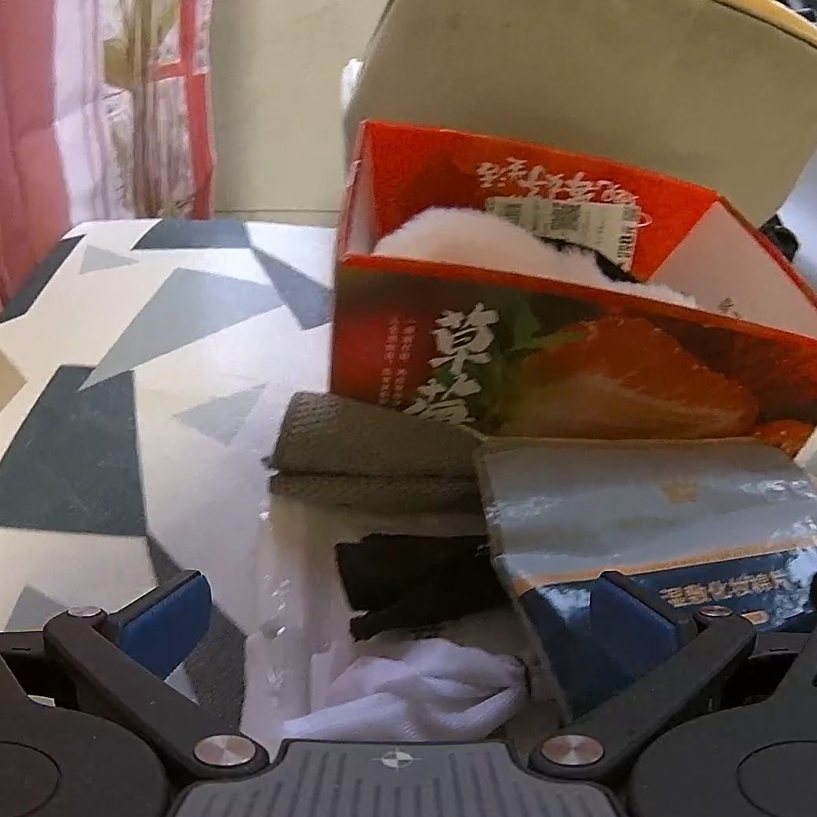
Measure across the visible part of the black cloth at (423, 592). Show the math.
Actual size ≈ 3.9 cm
Opposite edges: (412, 535), (431, 626)
Apparent size = √((431 − 412)² + (626 − 535)²) = 93 px
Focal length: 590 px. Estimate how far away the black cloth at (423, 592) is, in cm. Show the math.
Distance = focal length × actual size / apparent size = 590 × 3.9 / 93 = 24.7 cm
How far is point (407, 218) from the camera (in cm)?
45.5
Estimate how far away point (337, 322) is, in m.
0.266
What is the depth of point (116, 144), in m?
0.542
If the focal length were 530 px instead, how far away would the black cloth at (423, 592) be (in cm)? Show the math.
Distance = focal length × actual size / apparent size = 530 × 3.9 / 93 = 22.2 cm
